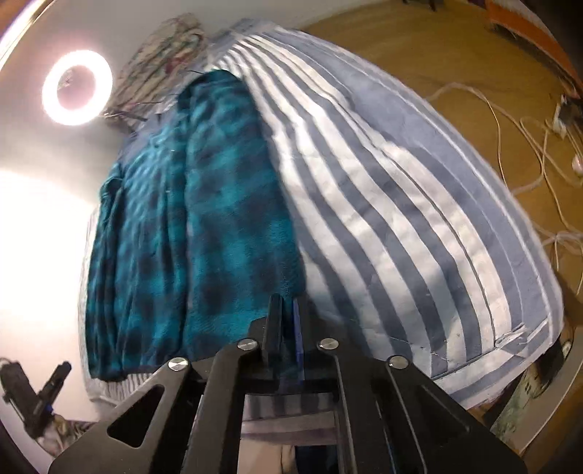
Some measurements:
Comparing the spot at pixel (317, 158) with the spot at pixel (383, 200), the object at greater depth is the spot at pixel (317, 158).
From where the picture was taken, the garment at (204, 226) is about 19.0 centimeters away.
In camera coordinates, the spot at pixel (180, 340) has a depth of 18.0 centimeters.
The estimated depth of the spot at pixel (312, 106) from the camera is 19.5 centimeters.
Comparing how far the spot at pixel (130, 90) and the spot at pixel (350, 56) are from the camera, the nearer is the spot at pixel (350, 56).
